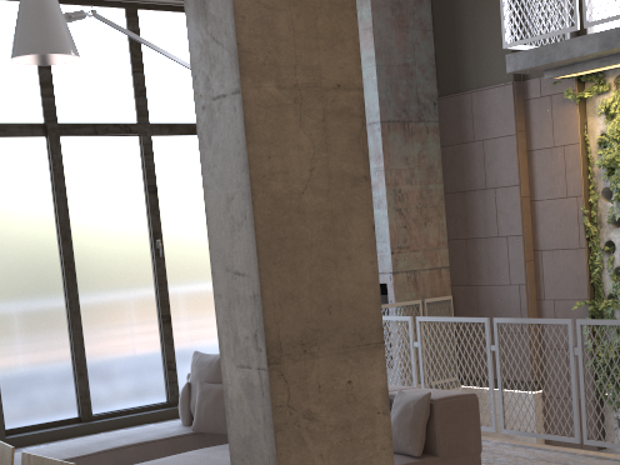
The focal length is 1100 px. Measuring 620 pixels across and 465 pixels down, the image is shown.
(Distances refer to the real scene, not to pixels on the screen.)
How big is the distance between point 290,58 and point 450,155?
8050 millimetres

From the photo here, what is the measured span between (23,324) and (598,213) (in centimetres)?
567

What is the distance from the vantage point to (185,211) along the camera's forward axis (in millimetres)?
11919

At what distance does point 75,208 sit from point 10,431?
2285mm

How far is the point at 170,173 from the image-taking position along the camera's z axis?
38.9ft

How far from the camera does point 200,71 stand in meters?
4.08

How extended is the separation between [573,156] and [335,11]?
22.7 ft

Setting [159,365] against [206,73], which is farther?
[159,365]

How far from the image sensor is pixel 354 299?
161 inches

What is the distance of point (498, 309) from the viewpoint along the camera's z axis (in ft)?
37.4

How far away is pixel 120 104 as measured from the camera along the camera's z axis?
1159 centimetres

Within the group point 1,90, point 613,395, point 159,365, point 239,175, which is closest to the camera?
point 239,175

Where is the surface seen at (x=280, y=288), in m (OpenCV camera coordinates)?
(-0.10, 0.20, 3.90)

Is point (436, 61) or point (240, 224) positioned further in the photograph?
point (436, 61)

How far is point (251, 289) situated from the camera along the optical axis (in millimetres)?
3899

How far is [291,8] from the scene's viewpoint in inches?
157

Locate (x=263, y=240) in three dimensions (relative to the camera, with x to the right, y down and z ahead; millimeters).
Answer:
(-161, 32, 3872)

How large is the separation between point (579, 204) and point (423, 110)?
2.18 meters

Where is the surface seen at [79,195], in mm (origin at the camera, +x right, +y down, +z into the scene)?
(-2273, -342, 11276)

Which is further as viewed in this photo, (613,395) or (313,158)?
(613,395)

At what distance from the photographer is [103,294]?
11340mm

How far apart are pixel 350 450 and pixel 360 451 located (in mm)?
47

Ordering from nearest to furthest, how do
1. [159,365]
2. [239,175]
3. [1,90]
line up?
1. [239,175]
2. [1,90]
3. [159,365]
